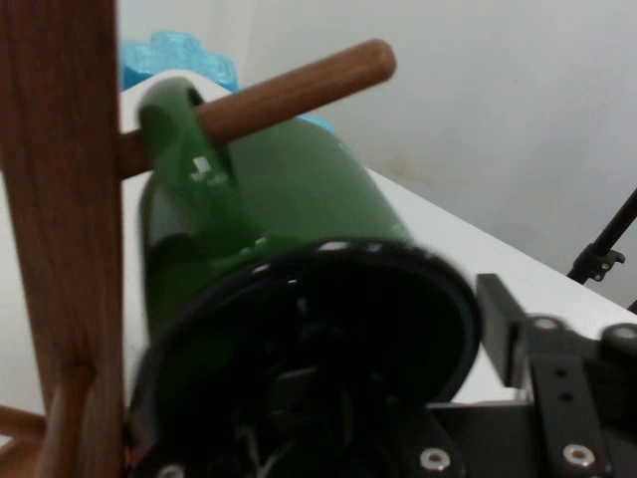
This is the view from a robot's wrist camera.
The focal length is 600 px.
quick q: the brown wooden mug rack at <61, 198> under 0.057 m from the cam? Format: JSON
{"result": false}
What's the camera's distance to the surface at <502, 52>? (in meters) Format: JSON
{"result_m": 0.878}
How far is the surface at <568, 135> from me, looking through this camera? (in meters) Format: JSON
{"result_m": 0.907}
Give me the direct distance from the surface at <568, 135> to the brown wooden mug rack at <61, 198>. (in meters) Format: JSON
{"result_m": 0.898}
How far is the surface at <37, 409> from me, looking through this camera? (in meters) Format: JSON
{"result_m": 0.348}
